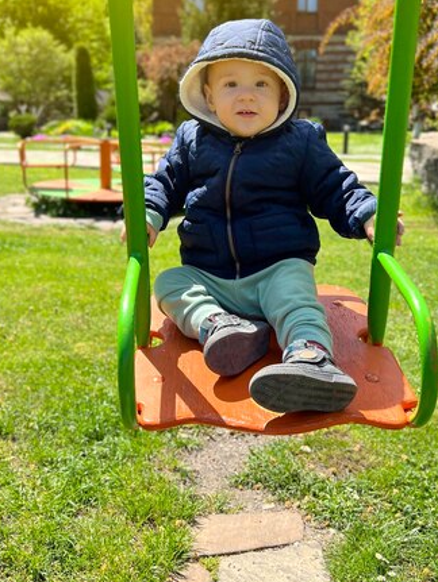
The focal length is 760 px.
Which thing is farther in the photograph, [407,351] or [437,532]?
[407,351]

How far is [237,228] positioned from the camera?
88.5 inches

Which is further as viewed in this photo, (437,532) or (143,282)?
(437,532)

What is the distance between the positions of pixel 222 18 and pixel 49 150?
904 cm

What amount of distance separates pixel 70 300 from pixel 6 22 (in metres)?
34.8

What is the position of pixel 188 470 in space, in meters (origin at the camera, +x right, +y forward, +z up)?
(-0.12, 3.05, -0.72)

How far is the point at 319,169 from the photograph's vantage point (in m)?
2.26

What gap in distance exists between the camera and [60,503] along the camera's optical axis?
9.02ft

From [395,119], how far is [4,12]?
39.3 m

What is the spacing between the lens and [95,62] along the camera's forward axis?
1480 inches

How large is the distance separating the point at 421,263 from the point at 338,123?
72.8ft

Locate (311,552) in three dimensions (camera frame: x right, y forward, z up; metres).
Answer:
(0.31, 2.58, -0.88)

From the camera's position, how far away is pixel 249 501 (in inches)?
113

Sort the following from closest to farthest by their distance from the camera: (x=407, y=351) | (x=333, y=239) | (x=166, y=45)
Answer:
1. (x=407, y=351)
2. (x=333, y=239)
3. (x=166, y=45)

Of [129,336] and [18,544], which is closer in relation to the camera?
[129,336]

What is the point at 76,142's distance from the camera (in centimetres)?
835

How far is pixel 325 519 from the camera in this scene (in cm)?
274

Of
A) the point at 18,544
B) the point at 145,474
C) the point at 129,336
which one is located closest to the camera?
the point at 129,336

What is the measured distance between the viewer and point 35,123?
2547cm

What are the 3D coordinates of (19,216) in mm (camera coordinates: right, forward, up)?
(-2279, 8634, 850)

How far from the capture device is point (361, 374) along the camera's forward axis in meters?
2.00

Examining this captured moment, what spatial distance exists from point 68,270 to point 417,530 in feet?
12.9

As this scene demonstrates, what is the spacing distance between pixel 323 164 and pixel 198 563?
1.35 metres
